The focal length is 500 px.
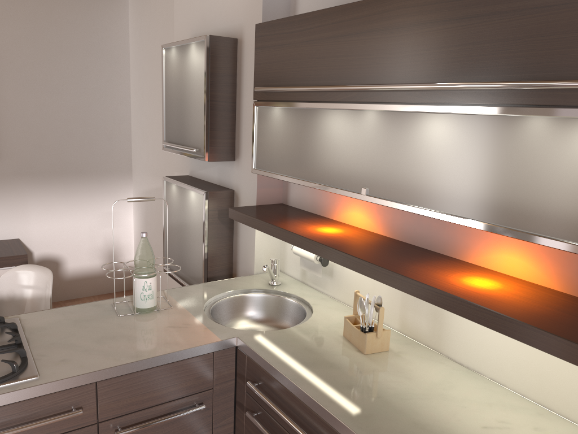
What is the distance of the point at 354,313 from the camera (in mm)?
1866

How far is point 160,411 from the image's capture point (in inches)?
66.7

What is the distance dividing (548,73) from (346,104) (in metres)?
0.65

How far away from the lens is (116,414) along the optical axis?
1606mm

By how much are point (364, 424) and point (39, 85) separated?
3760mm

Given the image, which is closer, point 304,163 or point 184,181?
point 304,163

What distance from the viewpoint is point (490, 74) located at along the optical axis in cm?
117

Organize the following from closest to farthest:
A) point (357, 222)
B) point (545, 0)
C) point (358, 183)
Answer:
point (545, 0) < point (358, 183) < point (357, 222)

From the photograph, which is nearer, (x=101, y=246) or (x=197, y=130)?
(x=197, y=130)

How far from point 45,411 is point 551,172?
4.92 feet

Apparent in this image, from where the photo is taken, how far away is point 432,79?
1306 mm

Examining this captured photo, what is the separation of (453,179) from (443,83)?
0.79 feet

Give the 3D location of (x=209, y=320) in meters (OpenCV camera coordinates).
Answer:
(-0.31, 0.40, 1.95)

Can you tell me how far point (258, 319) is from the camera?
229 cm

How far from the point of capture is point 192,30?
9.40ft

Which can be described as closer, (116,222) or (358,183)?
(358,183)

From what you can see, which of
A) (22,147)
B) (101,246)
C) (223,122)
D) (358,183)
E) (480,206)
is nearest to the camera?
(480,206)

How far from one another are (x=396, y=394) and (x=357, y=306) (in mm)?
347

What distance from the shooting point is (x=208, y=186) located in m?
2.67

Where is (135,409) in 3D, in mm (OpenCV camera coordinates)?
(-502, 632, 1641)

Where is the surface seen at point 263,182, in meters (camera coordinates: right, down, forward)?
(-0.12, -0.17, 2.43)

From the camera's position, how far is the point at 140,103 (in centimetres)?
417

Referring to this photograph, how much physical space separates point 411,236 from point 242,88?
1.16m
